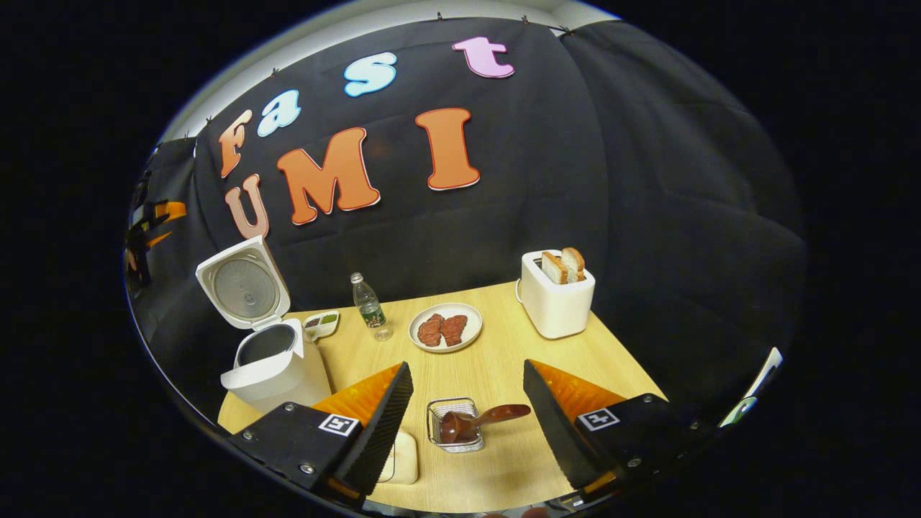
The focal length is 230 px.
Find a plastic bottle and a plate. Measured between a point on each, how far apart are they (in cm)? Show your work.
Plastic bottle: at (363, 293), depth ~ 55.9 cm
Plate: at (449, 310), depth ~ 69.0 cm
Offset in the image plane ~ 23.1 cm
Depth offset = 69.0 - 55.9 = 13.1 cm
Straight-line distance = sqrt(offset in the image plane**2 + depth offset**2) = sqrt(23.1**2 + 13.1**2) = 26.6 cm
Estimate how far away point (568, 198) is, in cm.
72.8
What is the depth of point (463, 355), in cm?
51.2
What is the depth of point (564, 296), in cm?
42.9
